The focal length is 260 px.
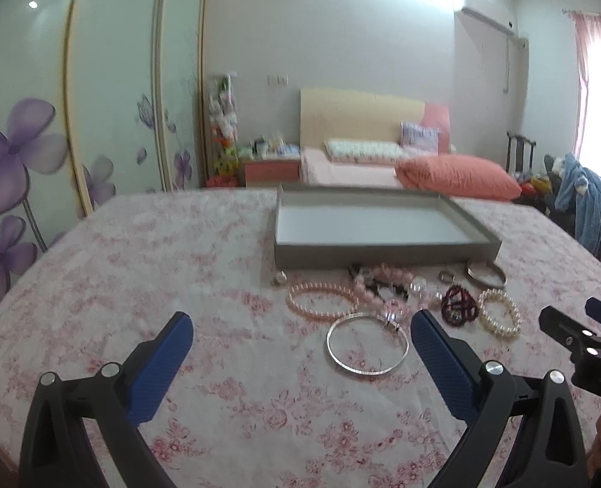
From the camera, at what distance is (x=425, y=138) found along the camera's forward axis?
2.07m

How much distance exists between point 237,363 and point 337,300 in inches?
4.63

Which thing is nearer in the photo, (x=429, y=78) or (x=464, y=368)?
(x=464, y=368)

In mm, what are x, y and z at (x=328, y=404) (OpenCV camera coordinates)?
(20, 116, 163)

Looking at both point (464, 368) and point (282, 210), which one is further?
point (282, 210)

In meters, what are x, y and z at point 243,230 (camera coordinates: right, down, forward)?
(-0.085, -0.019, 0.383)

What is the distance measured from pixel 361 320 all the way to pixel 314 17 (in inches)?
98.38

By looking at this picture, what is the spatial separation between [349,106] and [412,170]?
1.01m

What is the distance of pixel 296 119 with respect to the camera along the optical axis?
214.9 cm

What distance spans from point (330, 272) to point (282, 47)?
90.66 inches

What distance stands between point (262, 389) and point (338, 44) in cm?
250.0

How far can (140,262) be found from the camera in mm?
305

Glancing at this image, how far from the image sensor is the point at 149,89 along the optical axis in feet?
3.75

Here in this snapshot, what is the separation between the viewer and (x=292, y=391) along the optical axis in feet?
0.57

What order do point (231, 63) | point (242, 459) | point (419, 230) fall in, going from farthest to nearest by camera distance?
point (231, 63) > point (419, 230) > point (242, 459)

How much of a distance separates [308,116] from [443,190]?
1.38 metres

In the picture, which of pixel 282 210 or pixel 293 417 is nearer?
pixel 293 417

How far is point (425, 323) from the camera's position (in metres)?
0.10

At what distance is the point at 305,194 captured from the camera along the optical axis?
466 mm

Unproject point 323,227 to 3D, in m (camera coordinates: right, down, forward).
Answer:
(0.034, -0.025, 0.392)

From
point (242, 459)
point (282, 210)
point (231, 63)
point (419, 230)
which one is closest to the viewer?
point (242, 459)

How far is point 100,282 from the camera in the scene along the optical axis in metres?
0.26

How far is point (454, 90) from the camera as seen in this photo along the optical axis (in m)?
1.99
